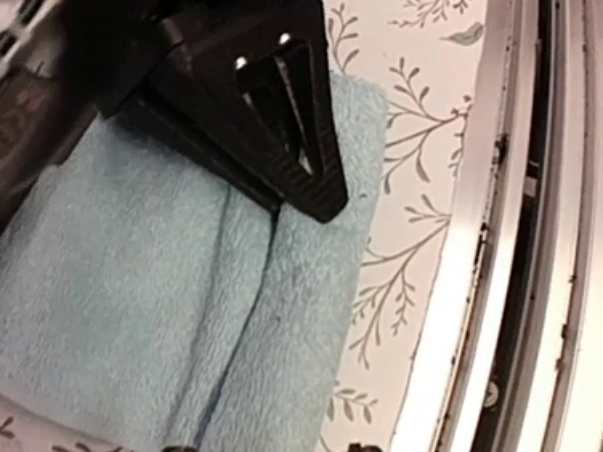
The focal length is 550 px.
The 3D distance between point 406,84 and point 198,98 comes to 12 cm.
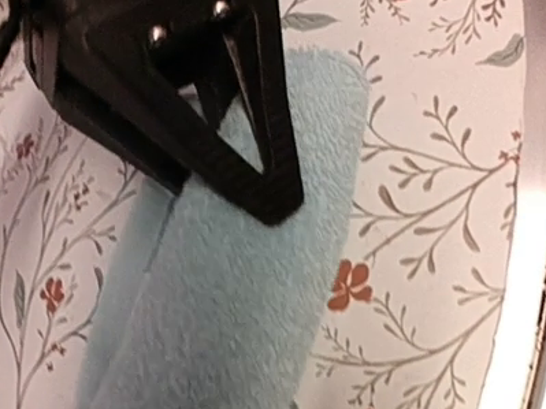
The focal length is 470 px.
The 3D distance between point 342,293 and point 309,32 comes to 12 cm.
